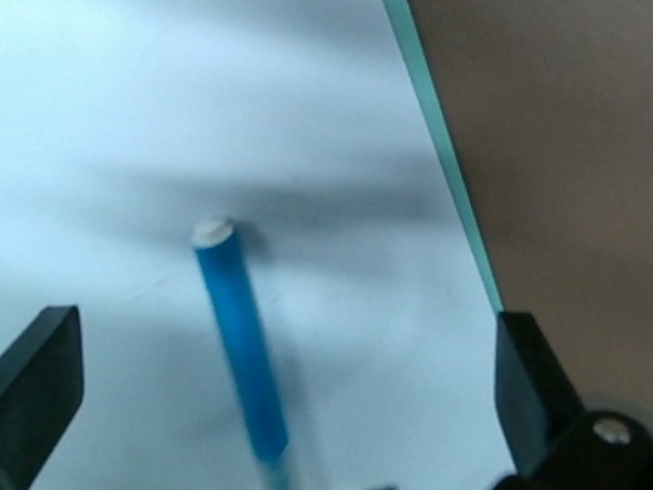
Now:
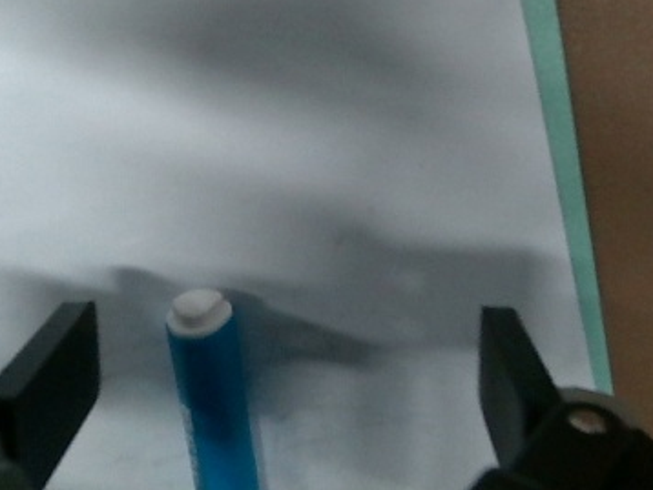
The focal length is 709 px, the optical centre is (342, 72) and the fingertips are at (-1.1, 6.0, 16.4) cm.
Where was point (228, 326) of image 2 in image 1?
[230, 238]
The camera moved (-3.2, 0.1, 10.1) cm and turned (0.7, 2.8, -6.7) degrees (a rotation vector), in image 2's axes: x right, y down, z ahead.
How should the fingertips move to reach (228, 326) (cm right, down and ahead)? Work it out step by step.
Match in image 1: (230, 238)
Lens distortion: small
Corrected for the turn = (230, 238) rotated by (-0.7, -2.8, 6.7) degrees = (174, 232)
Parallax in y = 232 - 326 = -94 px
Pixels from centre = 232 - 72 = 160 px
Depth = (focal length * move down - pixels from centre * move ahead) / parallax = (709 * 0.1 - 160 * 10.1) / (-94) = (70.9 - 1616) / (-94) = -1545.1 / (-94) = 16.4 cm
Right of the camera = (x - centre x) * depth / focal length = (228 - 342) * 16.4 / 709 = -2.6 cm
Down from the camera = (y - centre y) * depth / focal length = (326 - 72) * 16.4 / 709 = 5.9 cm
Offset = (right, down, depth) - fingertips = (-2.6, 5.9, 16.4) - (-1.1, 6.0, 16.4) = (-1.5, -0.1, 0.0) cm
Would the fingertips close on that exact spot? yes
